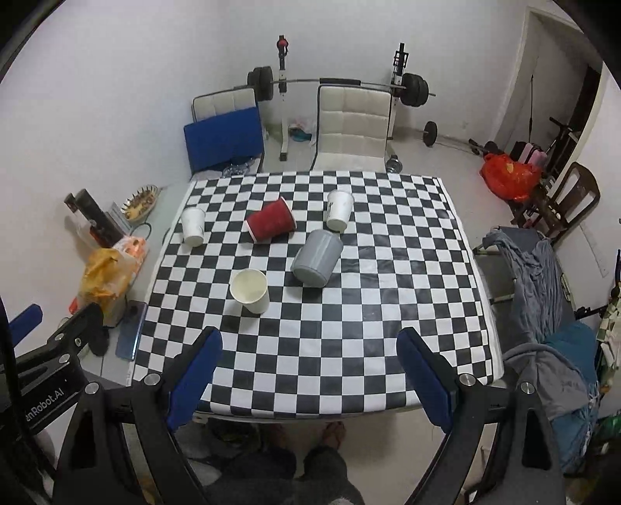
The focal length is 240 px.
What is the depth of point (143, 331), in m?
0.506
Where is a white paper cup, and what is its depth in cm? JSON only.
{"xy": [250, 291], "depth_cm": 47.7}
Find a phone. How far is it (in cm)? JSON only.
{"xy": [130, 334], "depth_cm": 49.4}
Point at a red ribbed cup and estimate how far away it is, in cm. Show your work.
Position in the image: (271, 224)
Edges: (250, 235), (290, 211)
Size in the image = sqrt((290 - 250)^2 + (235 - 211)^2) = 47 px
Real size ≈ 11.8 cm
Distance from the camera = focal length * real size / size in the image = 240 * 11.8 / 47 = 60.3 cm
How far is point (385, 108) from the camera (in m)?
1.099
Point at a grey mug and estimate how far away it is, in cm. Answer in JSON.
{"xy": [316, 257], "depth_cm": 51.8}
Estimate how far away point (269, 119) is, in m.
2.257
